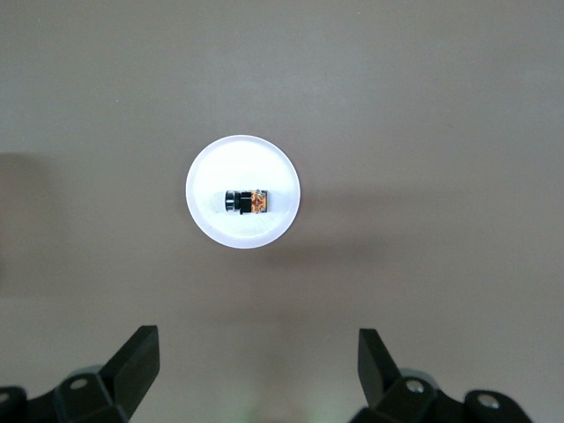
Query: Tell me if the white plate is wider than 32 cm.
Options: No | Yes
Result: No
